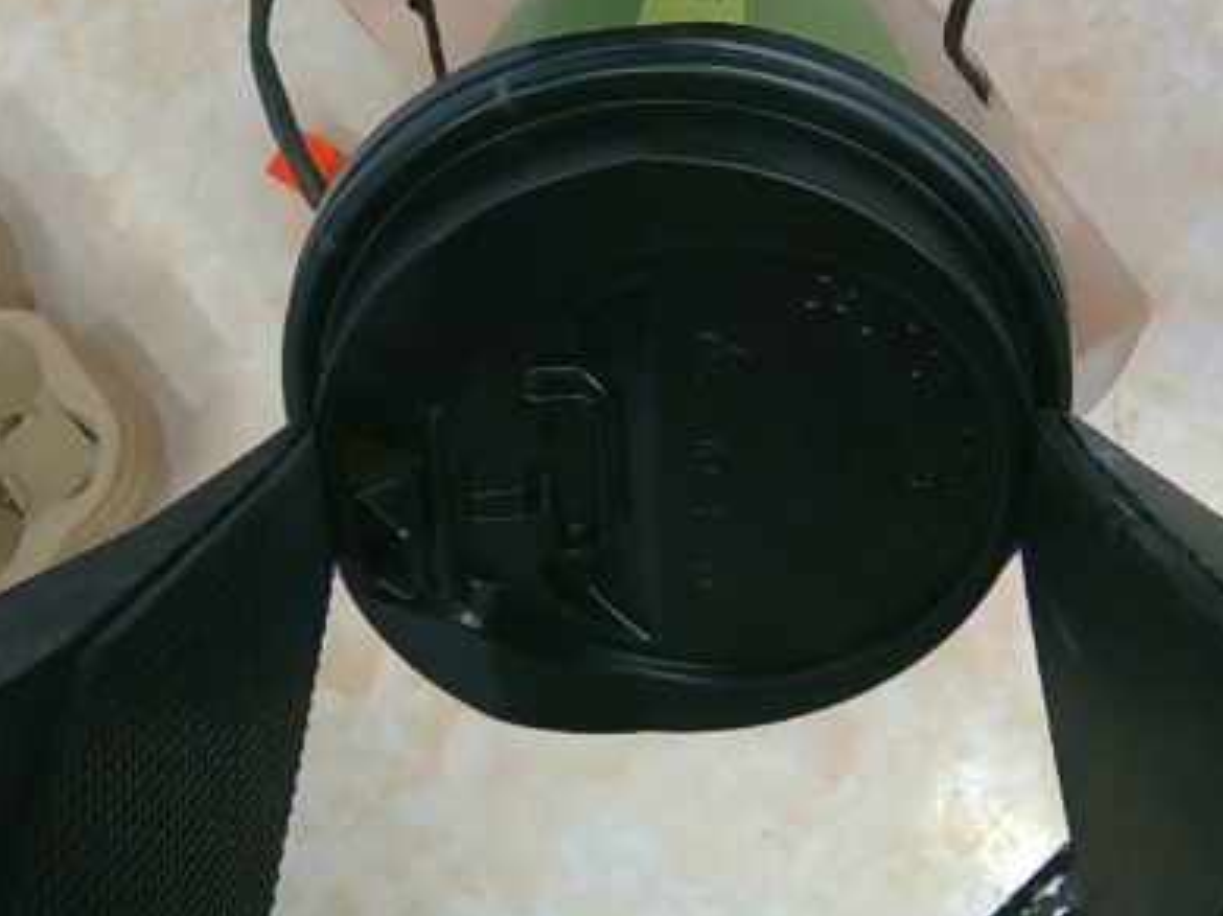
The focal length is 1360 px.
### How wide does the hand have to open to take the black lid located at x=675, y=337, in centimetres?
8.1 cm

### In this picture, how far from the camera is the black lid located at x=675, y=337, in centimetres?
13.3 cm

